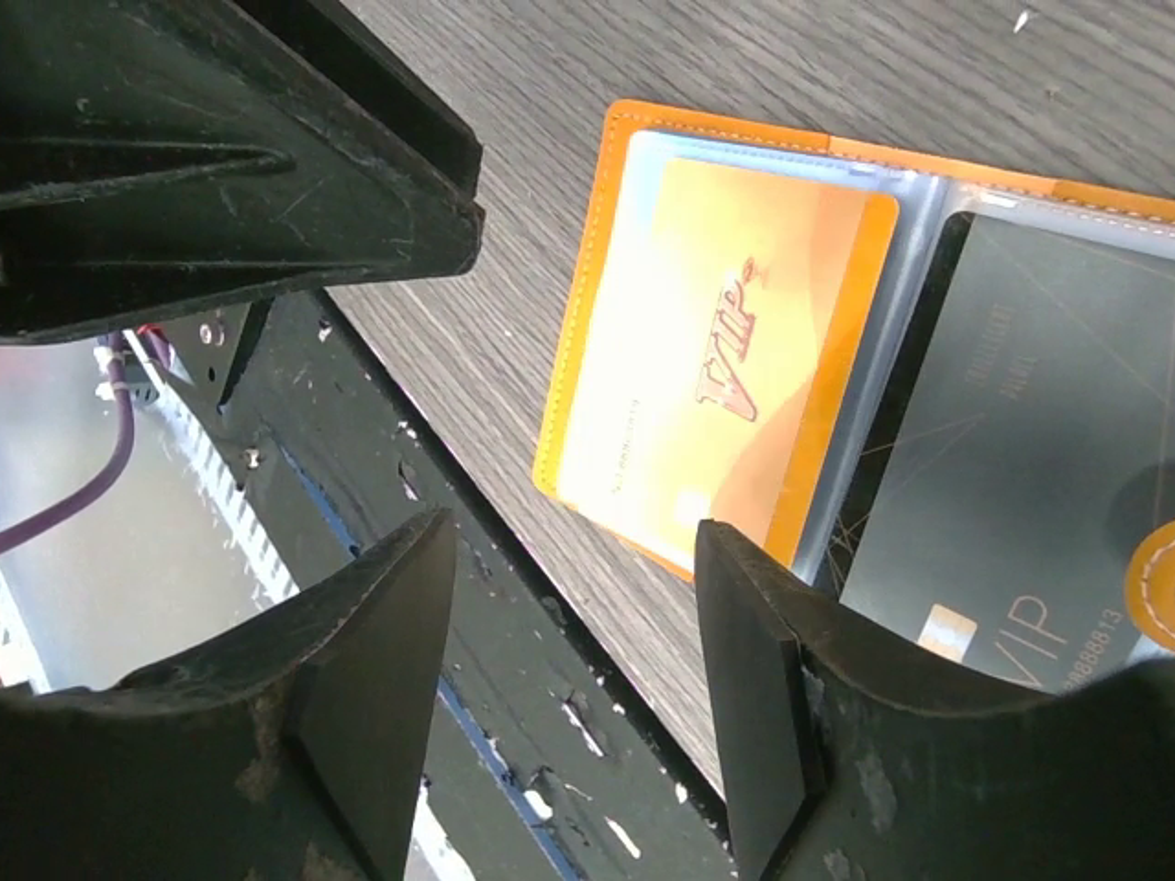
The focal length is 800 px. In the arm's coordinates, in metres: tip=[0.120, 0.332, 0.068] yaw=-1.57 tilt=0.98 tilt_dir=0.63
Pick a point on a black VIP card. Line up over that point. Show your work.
Black VIP card: at (1100, 358)
Going straight down, the gripper lands at: (698, 495)
Gap right in the image ~ 0.076 m
Gap up in the image ~ 0.034 m
Image right, in the arm's axes = (cos(yaw), sin(yaw)) = (cos(-1.57), sin(-1.57)) = (0.001, -1.000)
Image up, in the arm's axes = (-sin(yaw), cos(yaw)) = (1.000, 0.001)
Move = gap right * image right + gap up * image up = 0.076 * (0.001, -1.000) + 0.034 * (1.000, 0.001) = (0.034, -0.076) m
New position = tip + move = (0.120, 0.332) + (0.034, -0.076) = (0.154, 0.256) m
Length of the move = sqrt(0.034**2 + (-0.076)**2) = 0.083 m
Lined up before moving (within 0.02 m)? 0.083 >= 0.02, so no
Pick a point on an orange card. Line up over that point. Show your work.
Orange card: at (737, 283)
Going straight down, the gripper lands at: (698, 495)
Gap right in the image ~ 0.009 m
Gap up in the image ~ 0.048 m
Image right, in the arm's axes = (cos(yaw), sin(yaw)) = (cos(-1.57), sin(-1.57)) = (0.001, -1.000)
Image up, in the arm's axes = (-sin(yaw), cos(yaw)) = (1.000, 0.001)
Move = gap right * image right + gap up * image up = 0.009 * (0.001, -1.000) + 0.048 * (1.000, 0.001) = (0.048, -0.009) m
New position = tip + move = (0.120, 0.332) + (0.048, -0.009) = (0.168, 0.323) m
Length of the move = sqrt(0.048**2 + (-0.009)**2) = 0.049 m
Lined up before moving (within 0.02 m)? 0.049 >= 0.02, so no
